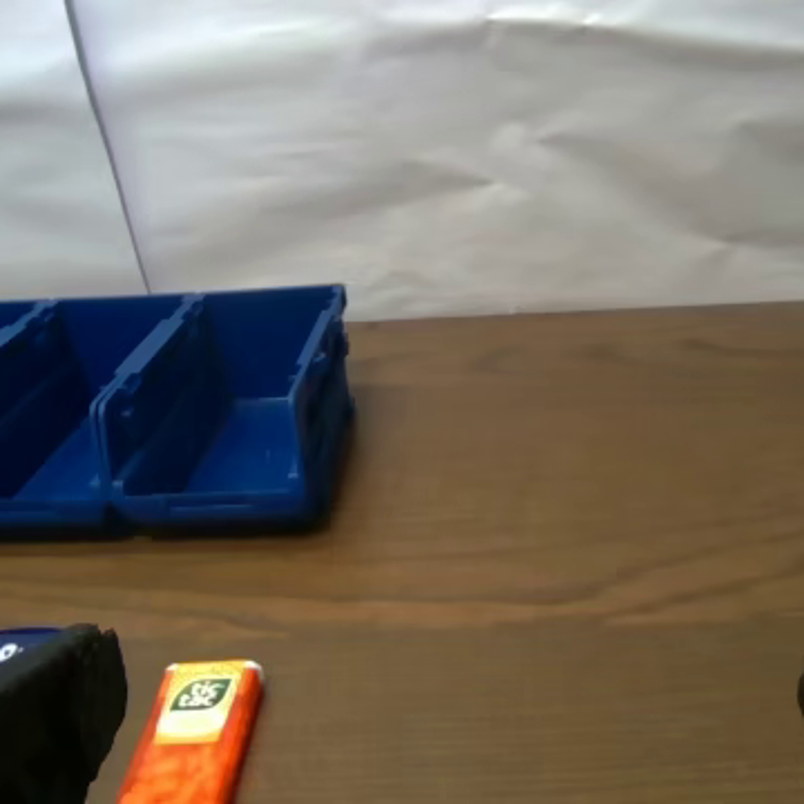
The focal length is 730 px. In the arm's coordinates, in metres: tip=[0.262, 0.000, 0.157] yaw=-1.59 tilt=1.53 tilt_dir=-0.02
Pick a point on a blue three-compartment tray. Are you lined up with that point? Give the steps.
Blue three-compartment tray: pixel (128, 409)
Spot straight below the gripper: below the picture
Error right in the picture: about -0.179 m
Error up in the picture: about 0.238 m
Picture right, in the arm's axes = (cos(yaw), sin(yaw)) = (cos(-1.59), sin(-1.59)) = (-0.019, -1.000)
Picture up, in the arm's axes = (-sin(yaw), cos(yaw)) = (1.000, -0.019)
Move = error right * picture right + error up * picture up = -0.179 * (-0.019, -1.000) + 0.238 * (1.000, -0.019) = (0.241, 0.174) m
Target = tip + move = (0.262, 0.000) + (0.241, 0.174) = (0.503, 0.174) m
Length of the move = sqrt(0.241^2 + 0.174^2) = 0.297 m
Lined up (within 0.02 m)? 0.297 >= 0.02, so no
